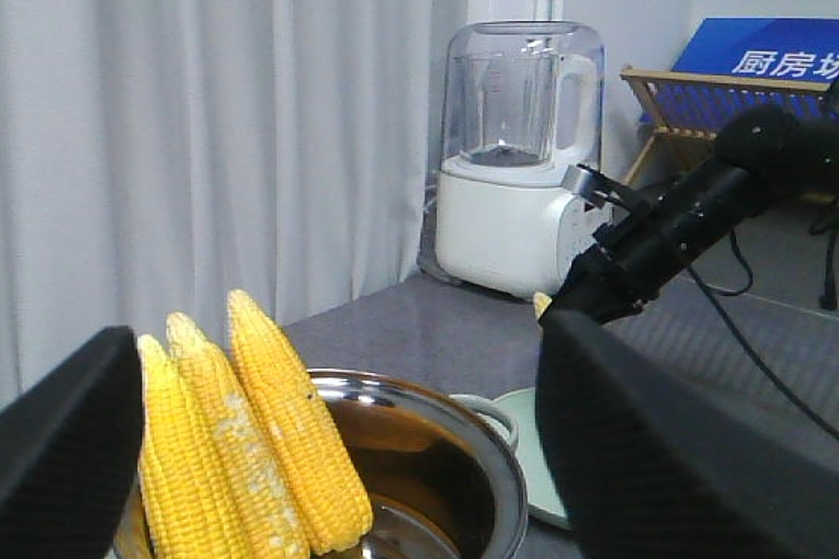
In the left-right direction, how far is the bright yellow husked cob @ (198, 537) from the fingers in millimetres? Close to 71 millimeters left.
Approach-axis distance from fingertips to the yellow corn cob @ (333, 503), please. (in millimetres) Around 265 millimeters forward.
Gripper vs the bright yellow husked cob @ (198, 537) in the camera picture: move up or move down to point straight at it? Should be down.
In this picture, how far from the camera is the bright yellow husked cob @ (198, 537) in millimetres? Maybe 410 millimeters.
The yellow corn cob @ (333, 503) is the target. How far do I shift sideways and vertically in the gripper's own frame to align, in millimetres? It's 2 millimeters right and 293 millimeters down.
